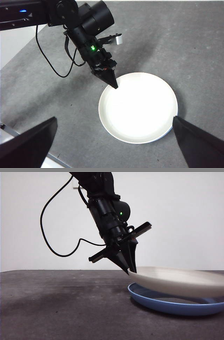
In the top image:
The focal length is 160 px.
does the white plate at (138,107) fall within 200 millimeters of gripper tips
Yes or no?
No

